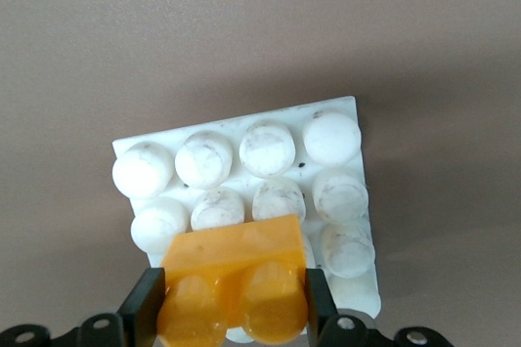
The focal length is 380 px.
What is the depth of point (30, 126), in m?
0.203
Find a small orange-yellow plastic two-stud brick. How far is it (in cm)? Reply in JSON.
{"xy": [237, 276], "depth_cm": 15.6}
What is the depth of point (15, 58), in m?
0.193
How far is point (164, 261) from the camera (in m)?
0.163
